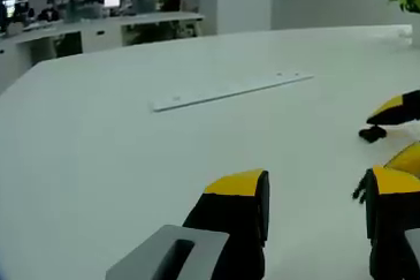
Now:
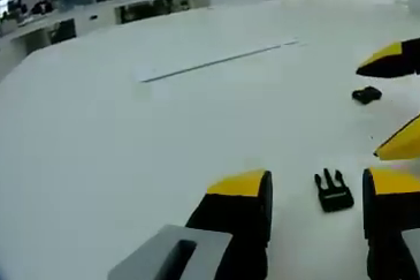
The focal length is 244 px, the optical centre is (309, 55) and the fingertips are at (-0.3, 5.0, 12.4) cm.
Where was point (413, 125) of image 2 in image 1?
[405, 153]
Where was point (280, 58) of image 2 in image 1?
[289, 94]
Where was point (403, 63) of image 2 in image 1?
[404, 113]
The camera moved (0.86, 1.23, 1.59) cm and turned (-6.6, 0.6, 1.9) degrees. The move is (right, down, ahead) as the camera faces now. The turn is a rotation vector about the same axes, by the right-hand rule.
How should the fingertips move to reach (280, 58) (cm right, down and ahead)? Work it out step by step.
In image 1: (289, 94)
Lens distortion: small
With the camera's turn undone = (289, 94) rotated by (6.6, -0.6, -1.9) degrees = (288, 66)
Shift in x = 288 − 280 = 8 px, too small to triangulate
Depth by eye ≈ 36.0 cm
Right of the camera = (x − centre x) × depth / focal length = (280 − 309) × 36.0 / 244 = -4.3 cm
Down from the camera = (y − centre y) × depth / focal length = (58 − 55) × 36.0 / 244 = 0.4 cm
From the fingertips = (right, down, depth) − fingertips = (-4.3, 0.4, 36.0) − (-0.3, 5.0, 12.4) = (-4.0, -4.6, 23.6) cm
Between the fingers? no
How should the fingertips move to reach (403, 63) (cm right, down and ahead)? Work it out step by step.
In image 1: (404, 113)
Lens distortion: too large to triangulate
Depth by eye ≈ 21.5 cm
Right of the camera ≈ 8.8 cm
Down from the camera ≈ 0.8 cm
From the fingertips = (right, down, depth) − fingertips = (8.8, 0.8, 21.5) − (-0.3, 5.0, 12.4) = (9.1, -4.2, 9.1) cm
Between the fingers? no
